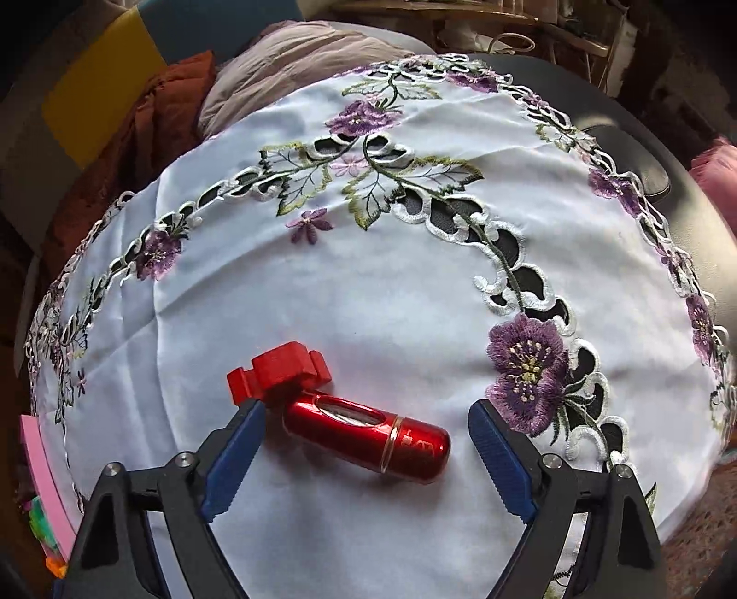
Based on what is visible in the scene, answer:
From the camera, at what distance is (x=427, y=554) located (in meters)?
0.099

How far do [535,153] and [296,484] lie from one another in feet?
0.893

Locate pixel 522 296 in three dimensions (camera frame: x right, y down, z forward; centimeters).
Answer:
(8.2, -1.4, 13.3)

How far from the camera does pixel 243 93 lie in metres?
0.289

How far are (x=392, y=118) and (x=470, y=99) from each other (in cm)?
8.7

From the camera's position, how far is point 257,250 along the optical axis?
0.549ft

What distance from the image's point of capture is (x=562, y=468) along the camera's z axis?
61 millimetres

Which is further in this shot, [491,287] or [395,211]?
[395,211]

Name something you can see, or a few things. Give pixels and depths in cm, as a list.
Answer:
- shiny red metal cylinder (368,436): 10.3 cm
- red plastic block (281,368): 11.2 cm

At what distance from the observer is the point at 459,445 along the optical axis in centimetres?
11.6

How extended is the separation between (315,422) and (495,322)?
9.7 cm

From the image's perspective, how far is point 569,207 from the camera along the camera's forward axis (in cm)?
14.5

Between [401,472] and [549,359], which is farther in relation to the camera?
[549,359]

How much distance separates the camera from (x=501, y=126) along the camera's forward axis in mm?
177

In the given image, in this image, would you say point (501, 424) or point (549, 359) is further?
point (549, 359)

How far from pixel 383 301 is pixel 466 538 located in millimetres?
128

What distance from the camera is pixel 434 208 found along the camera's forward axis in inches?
6.29

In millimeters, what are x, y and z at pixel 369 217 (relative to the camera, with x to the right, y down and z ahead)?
(1, -63, 163)
